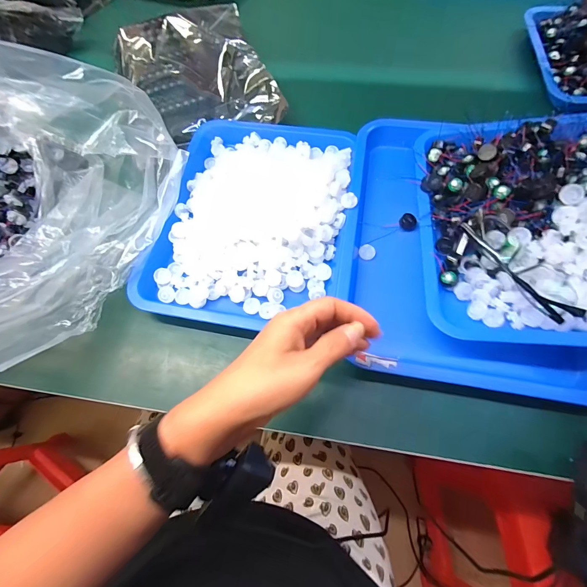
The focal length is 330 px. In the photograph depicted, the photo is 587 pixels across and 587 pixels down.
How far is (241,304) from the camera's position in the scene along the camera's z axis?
1.340 ft

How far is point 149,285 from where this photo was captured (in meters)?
0.411

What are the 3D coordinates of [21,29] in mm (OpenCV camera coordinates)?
(-497, -481, 596)

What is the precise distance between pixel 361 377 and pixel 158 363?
24.3 centimetres

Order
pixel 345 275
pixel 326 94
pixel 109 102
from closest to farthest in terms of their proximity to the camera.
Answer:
1. pixel 345 275
2. pixel 109 102
3. pixel 326 94

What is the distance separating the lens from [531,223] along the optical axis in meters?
0.362

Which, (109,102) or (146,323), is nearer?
(146,323)

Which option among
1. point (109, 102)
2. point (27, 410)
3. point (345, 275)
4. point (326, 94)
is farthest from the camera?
point (27, 410)

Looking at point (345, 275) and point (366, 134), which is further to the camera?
point (366, 134)

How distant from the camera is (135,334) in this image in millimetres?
405

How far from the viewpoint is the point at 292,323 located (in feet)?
0.777

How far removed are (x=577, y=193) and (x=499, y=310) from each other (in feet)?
0.477

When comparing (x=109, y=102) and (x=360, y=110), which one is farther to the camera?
(x=360, y=110)

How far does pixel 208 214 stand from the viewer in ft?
1.423

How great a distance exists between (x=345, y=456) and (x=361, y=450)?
396 millimetres

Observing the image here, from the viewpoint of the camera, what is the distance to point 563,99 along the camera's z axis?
1.712 ft

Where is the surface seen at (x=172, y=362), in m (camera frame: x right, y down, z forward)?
(-0.146, 0.083, 0.393)

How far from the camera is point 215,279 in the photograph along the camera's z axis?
0.412m

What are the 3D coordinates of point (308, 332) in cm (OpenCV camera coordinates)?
(1.1, 3.0, 25.0)

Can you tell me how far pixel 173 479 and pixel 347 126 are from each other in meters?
0.642

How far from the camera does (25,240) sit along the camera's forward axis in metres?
0.410

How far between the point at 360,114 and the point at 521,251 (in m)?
0.419

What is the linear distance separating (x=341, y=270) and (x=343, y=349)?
169 mm
